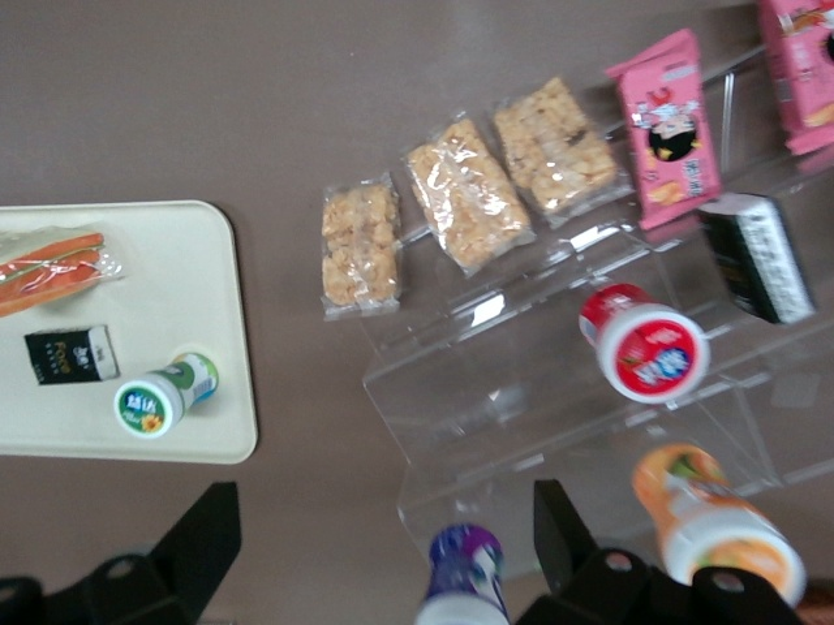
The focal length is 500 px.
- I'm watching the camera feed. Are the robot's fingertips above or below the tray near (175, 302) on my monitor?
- The robot's fingertips appear below the tray near (175, 302) in the image.
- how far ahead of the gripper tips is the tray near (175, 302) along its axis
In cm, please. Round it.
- Still 34 cm.
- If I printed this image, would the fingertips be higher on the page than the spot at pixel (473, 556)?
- Yes.
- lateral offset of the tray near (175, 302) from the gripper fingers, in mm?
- About 235 mm to the left, I think.
